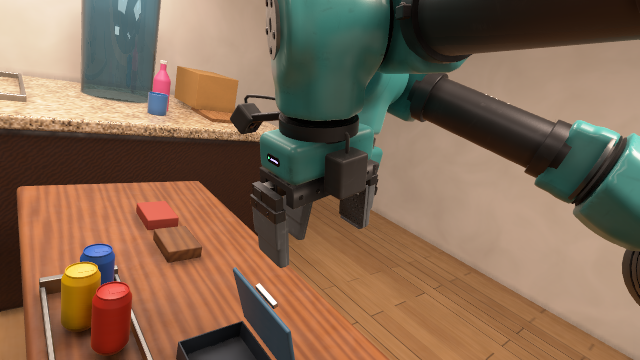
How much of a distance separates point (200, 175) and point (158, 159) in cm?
24.7

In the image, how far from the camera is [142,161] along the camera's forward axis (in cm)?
173.1

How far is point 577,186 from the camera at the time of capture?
1.120ft

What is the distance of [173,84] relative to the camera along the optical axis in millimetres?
2738

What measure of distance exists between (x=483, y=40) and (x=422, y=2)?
5.2 cm

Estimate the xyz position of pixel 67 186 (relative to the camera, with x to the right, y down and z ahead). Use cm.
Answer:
(-85.8, 2.2, 119.1)

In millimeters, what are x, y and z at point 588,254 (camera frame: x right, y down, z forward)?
(1907, 529, 2491)

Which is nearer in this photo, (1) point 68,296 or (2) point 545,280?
(1) point 68,296

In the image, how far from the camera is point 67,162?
5.033 feet

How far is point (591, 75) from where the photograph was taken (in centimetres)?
245.0

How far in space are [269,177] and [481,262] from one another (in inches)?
125.99

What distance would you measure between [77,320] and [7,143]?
3.813 feet

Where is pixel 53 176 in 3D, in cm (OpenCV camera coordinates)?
(-115.5, -1.5, 152.0)

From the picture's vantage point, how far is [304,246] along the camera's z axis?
281.1 centimetres

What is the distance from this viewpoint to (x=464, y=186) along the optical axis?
10.364 ft

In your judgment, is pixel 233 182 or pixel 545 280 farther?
pixel 545 280

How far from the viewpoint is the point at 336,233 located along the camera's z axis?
3.177 m

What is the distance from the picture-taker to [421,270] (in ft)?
9.382

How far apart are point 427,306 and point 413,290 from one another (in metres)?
0.175

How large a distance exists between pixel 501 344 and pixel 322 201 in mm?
2186

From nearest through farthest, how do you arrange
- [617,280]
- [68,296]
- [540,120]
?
1. [540,120]
2. [68,296]
3. [617,280]

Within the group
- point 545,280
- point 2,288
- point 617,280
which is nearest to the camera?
point 2,288

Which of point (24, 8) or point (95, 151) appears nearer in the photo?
point (95, 151)
